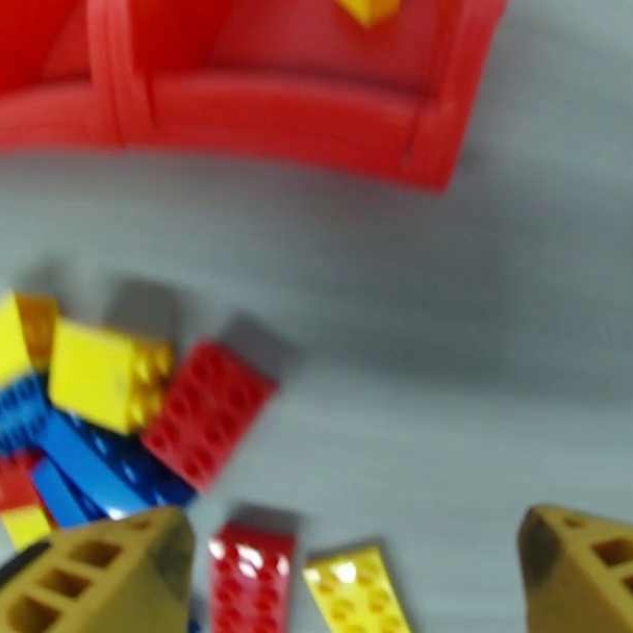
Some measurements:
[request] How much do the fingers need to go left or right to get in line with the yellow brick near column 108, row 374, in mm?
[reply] It's 90mm to the left.
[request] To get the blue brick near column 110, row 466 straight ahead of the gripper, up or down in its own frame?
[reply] Shift down.
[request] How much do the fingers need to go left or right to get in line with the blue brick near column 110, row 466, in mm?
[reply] It's 94mm to the left.
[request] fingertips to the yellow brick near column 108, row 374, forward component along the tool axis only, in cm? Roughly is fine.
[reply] About 5cm.
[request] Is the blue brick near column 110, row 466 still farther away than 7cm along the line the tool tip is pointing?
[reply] no
